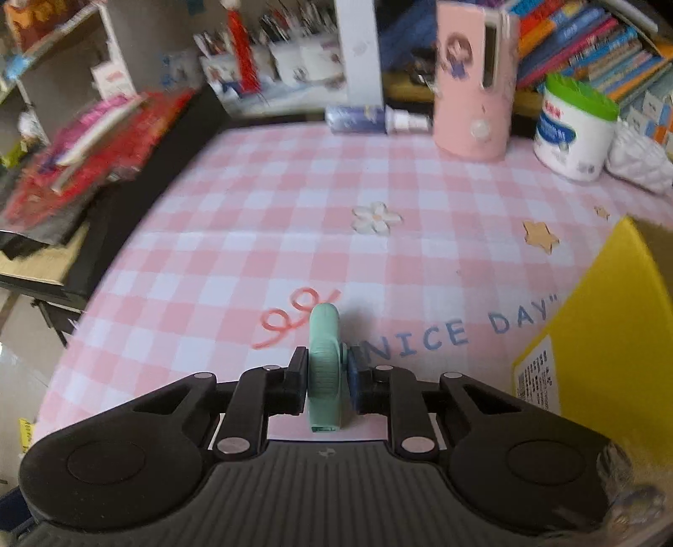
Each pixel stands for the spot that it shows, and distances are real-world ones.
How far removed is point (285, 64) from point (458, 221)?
440mm

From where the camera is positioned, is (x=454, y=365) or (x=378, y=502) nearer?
(x=378, y=502)

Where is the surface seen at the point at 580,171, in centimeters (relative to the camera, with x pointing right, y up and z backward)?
(27.4, 11.6, -23.8)

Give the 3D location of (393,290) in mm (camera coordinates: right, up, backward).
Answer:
(46, -8, -204)

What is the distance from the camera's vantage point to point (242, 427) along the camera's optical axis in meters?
0.062

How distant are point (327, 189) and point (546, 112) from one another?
0.256 meters

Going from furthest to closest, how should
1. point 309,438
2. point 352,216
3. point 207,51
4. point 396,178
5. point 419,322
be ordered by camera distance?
1. point 207,51
2. point 396,178
3. point 352,216
4. point 419,322
5. point 309,438

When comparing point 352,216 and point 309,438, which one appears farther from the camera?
point 352,216

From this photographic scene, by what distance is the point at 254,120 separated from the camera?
1.391 ft

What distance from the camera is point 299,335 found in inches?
7.61

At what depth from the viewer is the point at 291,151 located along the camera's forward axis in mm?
335

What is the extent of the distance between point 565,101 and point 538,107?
114 millimetres

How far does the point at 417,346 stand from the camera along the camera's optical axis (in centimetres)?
17.8

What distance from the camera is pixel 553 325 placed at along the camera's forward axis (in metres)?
0.113

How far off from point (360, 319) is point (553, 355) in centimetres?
11.7

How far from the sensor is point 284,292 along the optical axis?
21.6cm

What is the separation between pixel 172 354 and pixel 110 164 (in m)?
0.253

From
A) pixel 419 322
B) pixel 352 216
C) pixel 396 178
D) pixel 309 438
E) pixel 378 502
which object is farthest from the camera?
pixel 396 178

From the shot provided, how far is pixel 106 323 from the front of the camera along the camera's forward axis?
0.220 meters

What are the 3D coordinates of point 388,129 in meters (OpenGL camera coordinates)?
(0.073, 0.170, -0.324)

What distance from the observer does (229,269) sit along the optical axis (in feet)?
0.774

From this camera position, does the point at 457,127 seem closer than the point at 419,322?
No

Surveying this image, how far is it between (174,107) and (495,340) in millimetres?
440
